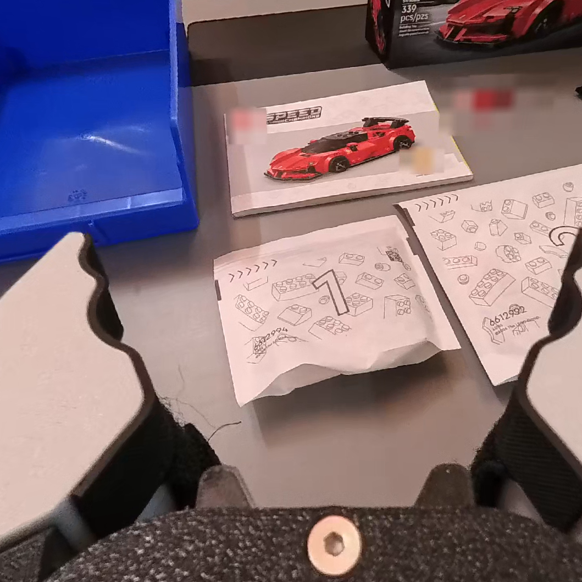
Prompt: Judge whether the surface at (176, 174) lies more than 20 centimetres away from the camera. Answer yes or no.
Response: yes

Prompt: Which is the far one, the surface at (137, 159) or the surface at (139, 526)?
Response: the surface at (137, 159)

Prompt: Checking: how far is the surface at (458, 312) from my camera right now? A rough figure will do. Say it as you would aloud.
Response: twenty-seven centimetres

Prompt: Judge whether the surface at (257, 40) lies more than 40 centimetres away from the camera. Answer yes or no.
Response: yes

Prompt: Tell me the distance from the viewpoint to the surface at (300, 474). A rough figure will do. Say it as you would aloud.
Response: twenty-five centimetres

